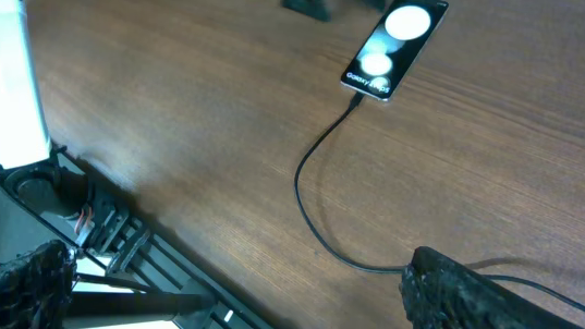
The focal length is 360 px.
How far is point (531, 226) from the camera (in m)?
0.34
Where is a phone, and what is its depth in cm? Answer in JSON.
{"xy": [409, 23], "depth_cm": 47.9}
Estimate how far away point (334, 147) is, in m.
0.45
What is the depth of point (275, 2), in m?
0.58
